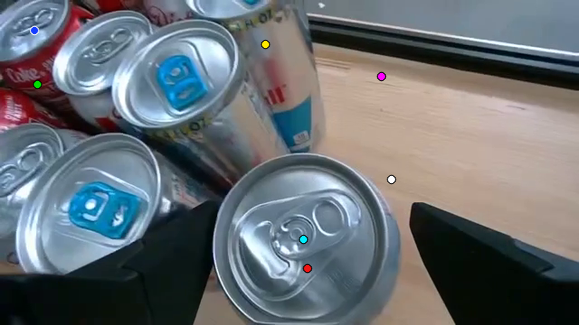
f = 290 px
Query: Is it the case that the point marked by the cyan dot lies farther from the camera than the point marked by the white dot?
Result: no
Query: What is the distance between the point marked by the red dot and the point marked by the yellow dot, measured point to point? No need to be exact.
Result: The segment joining the point marked by the red dot and the point marked by the yellow dot has a length of 0.10 meters.
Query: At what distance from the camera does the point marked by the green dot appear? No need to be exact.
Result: The point marked by the green dot appears at a camera distance of 0.16 meters.
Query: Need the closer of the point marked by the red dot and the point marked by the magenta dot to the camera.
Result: From the camera's viewpoint, the closer of the point marked by the red dot and the point marked by the magenta dot is the point marked by the red dot.
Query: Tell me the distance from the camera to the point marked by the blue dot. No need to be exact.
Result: Seen from the camera, the point marked by the blue dot lies at a depth of 0.16 meters.
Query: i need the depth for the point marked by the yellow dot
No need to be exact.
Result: The camera sees the point marked by the yellow dot at a depth of 0.13 meters.
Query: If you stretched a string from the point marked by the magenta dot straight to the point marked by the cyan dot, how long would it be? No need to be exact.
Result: The point marked by the magenta dot and the point marked by the cyan dot sit about 0.26 meters from each other.
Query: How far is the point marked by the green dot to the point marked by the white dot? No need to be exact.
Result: Between the point marked by the green dot and the point marked by the white dot, the distance is 0.23 meters.
